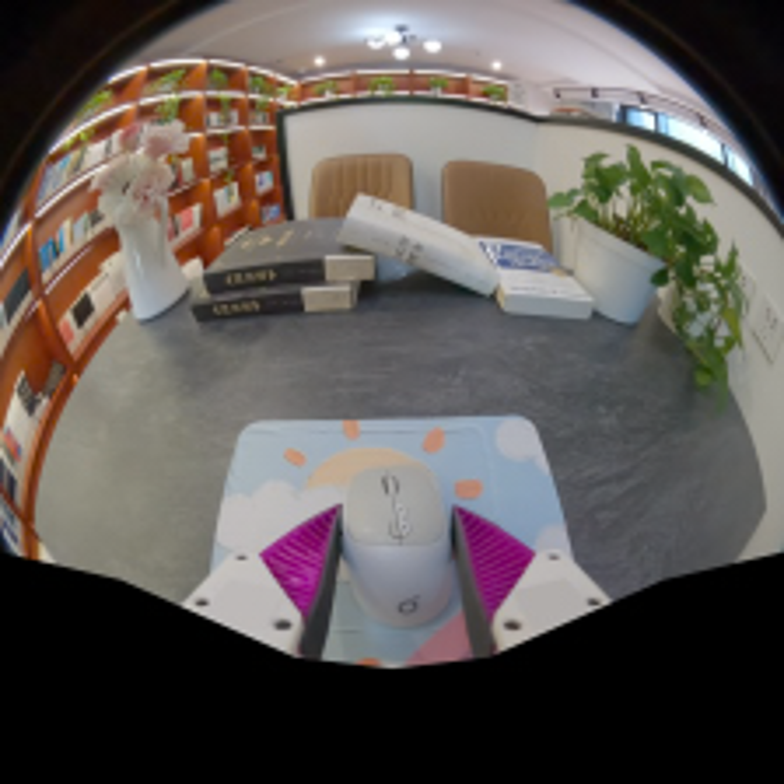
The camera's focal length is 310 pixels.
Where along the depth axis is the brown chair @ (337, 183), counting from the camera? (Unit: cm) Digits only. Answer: 98.8
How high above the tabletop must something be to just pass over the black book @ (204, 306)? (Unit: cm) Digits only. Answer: 3.3
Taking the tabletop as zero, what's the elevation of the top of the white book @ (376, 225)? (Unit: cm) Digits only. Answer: 10.7
